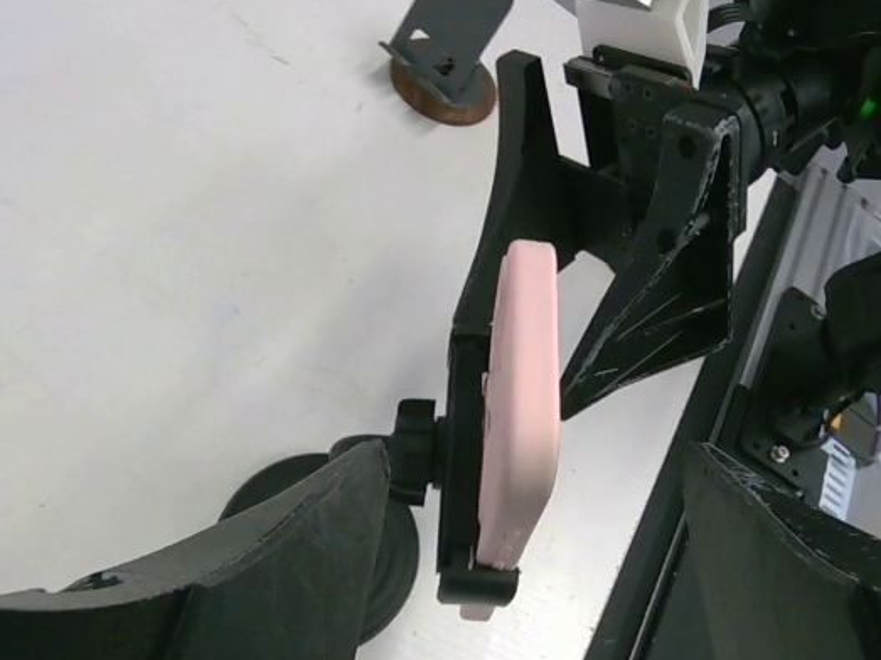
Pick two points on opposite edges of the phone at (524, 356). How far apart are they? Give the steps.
Real size ≈ 9.0 cm
Endpoints: (514, 567), (530, 241)
Size in the image = √((530 - 514)² + (567 - 241)²) = 326 px
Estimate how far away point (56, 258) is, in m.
0.381
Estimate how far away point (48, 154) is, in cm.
40.3
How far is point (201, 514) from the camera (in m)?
0.358
